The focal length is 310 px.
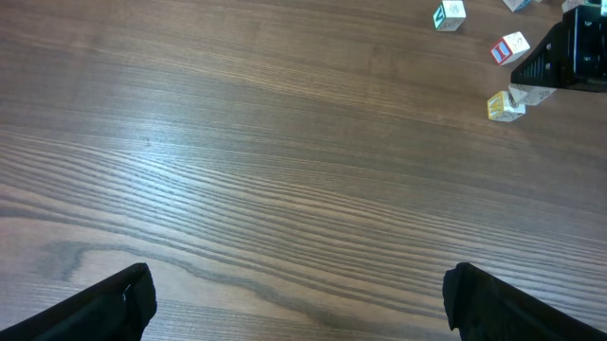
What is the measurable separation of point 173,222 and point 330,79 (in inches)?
10.60

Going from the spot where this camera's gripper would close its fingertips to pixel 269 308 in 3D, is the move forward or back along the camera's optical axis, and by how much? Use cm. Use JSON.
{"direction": "forward", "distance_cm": 24.1}

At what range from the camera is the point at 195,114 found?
0.388 meters

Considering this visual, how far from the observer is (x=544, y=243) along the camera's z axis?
1.254ft

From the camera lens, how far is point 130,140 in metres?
0.372

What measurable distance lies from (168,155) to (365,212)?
0.815 ft

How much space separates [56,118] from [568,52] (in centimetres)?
55.4

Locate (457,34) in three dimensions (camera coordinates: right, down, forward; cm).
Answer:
(22.9, -20.5, 45.7)

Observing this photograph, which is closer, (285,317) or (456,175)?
(285,317)

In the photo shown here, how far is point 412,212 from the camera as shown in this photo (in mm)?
379

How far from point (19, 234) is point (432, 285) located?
0.466 metres

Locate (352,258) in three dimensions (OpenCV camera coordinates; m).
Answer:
(0.056, 0.101, 0.358)

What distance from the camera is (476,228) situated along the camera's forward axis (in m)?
0.380

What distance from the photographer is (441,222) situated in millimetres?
379

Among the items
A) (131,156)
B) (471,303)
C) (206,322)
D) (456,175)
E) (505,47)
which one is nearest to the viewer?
(471,303)

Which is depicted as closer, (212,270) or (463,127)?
(212,270)

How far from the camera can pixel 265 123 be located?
0.393 m

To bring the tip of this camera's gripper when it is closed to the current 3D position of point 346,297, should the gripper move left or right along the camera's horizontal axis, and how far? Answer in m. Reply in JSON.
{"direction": "right", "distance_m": 0.049}

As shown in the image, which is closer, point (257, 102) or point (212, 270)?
point (212, 270)

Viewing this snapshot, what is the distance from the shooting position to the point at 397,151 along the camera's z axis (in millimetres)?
399

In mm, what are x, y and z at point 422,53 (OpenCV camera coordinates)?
(170, -170, 442)

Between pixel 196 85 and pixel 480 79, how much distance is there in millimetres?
395

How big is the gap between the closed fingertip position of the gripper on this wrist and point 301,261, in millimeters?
266

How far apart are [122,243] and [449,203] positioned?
38.9 cm

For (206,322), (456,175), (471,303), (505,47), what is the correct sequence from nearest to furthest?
(471,303) → (206,322) → (456,175) → (505,47)

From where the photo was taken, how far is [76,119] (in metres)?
0.373

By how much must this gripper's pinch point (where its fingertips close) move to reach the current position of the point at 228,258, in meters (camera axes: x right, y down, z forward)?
(-0.085, 0.064, 0.251)
